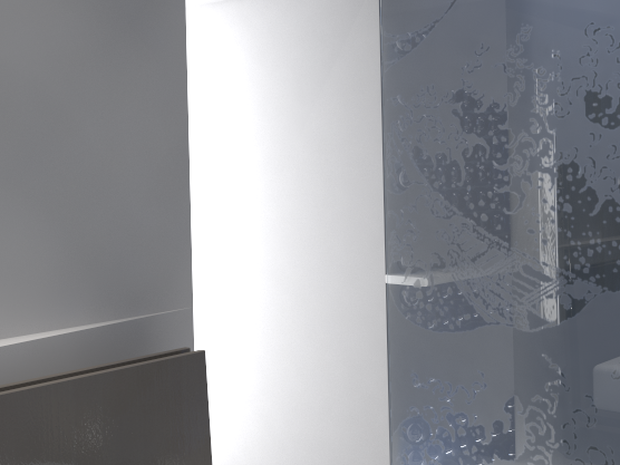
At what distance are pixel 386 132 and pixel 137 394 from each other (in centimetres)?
151

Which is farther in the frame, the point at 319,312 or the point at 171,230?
the point at 319,312

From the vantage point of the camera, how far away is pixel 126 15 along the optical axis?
2.68 m

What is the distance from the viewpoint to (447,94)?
340cm

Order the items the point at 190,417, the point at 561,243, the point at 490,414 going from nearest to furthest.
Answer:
the point at 190,417
the point at 561,243
the point at 490,414

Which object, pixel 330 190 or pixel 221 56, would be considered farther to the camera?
pixel 221 56

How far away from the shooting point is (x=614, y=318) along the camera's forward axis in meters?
3.09

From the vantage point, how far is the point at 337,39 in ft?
12.2

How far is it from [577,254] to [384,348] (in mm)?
845

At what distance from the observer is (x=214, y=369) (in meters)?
4.27

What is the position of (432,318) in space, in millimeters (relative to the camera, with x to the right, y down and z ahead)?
(420, 296, 3512)

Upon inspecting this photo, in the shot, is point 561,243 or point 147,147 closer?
point 147,147

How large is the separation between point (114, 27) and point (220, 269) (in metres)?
1.72

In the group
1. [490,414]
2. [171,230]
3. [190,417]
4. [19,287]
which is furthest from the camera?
[490,414]

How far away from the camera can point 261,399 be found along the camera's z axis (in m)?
4.10

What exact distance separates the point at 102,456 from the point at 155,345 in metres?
0.46

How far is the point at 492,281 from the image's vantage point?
3.35 metres

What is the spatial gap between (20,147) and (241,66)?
68.1 inches

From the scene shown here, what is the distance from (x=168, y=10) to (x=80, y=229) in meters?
0.70

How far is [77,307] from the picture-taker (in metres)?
2.60

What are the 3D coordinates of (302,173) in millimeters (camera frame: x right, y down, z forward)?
(-29, -231, 3870)

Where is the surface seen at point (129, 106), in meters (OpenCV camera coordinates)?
(-0.50, -0.35, 2.71)

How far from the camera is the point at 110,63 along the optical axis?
2.65m
